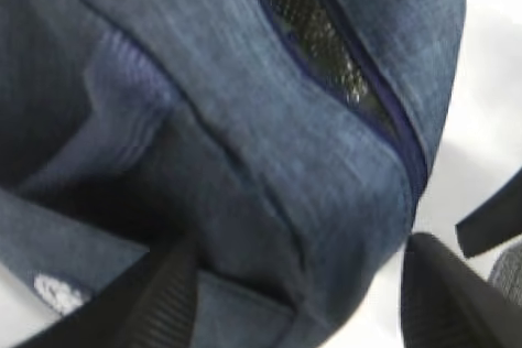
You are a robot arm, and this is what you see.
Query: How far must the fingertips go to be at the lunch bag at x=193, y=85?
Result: The gap is 4.8cm.
